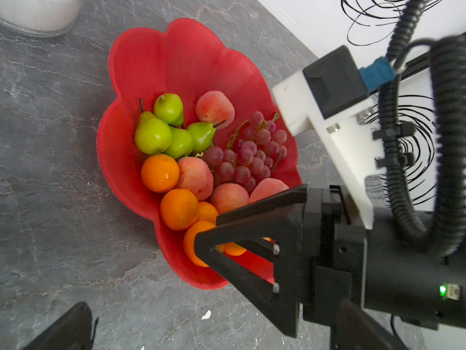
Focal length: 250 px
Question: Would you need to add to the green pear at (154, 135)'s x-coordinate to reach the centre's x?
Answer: yes

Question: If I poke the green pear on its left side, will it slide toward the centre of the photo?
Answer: yes

